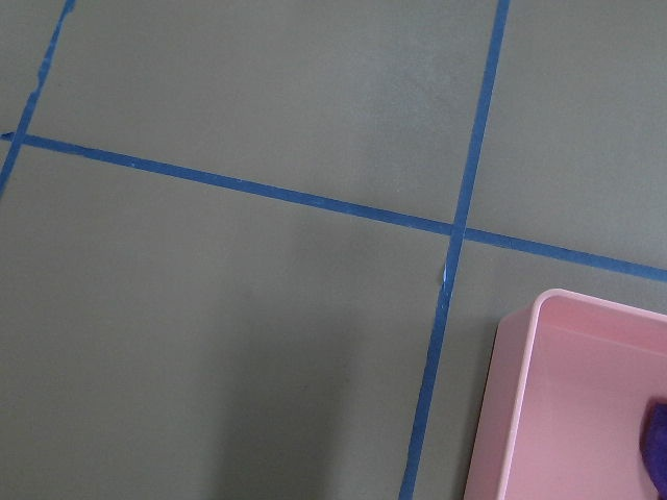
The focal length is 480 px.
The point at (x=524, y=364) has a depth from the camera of 284 millimetres.
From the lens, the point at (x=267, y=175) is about 418 millimetres away.
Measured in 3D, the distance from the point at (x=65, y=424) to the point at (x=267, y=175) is 260 millimetres.
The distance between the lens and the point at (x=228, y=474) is 372 millimetres.
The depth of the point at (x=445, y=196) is 407 millimetres.
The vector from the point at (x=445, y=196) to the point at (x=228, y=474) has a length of 283 millimetres.
